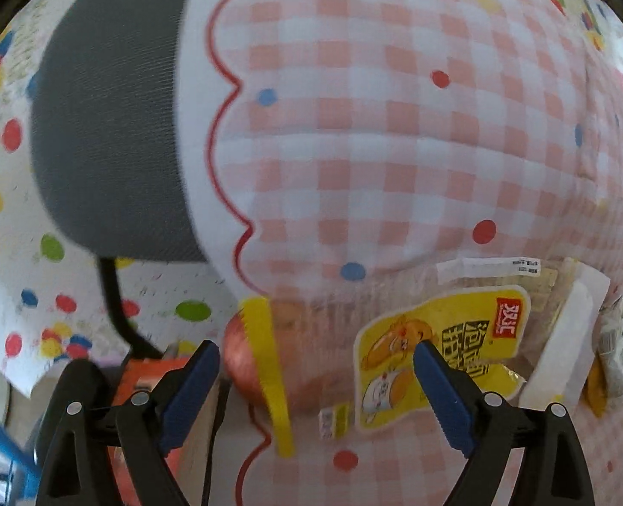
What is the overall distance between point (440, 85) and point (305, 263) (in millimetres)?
117

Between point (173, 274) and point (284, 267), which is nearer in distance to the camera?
point (284, 267)

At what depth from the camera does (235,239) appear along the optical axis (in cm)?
13.7

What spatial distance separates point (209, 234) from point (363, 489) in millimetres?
172

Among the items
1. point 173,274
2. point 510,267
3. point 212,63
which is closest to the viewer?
point 212,63

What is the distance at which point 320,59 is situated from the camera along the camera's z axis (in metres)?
0.094

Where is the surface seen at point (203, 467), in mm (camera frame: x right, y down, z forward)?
(-64, 122, 105)

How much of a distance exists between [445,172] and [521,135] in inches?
2.08

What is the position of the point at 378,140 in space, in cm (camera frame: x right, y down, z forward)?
(3.0, -5.1, 10.7)

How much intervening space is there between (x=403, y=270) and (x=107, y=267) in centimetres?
21.1

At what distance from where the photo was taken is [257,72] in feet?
0.319

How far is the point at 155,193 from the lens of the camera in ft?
0.401

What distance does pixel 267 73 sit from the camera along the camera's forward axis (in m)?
0.097

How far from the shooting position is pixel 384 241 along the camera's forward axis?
0.132 meters

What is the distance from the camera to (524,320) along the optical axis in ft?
0.421

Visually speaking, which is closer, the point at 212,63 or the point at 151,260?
the point at 212,63

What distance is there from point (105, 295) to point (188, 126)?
156mm

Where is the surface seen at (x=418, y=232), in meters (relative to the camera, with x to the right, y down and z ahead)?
(0.054, -0.011, 0.126)

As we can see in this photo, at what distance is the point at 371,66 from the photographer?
0.093m

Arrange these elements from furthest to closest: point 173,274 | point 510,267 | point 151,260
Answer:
1. point 173,274
2. point 151,260
3. point 510,267

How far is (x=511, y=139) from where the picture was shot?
0.313 ft

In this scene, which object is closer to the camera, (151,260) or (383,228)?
(383,228)

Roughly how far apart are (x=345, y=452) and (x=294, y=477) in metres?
0.036
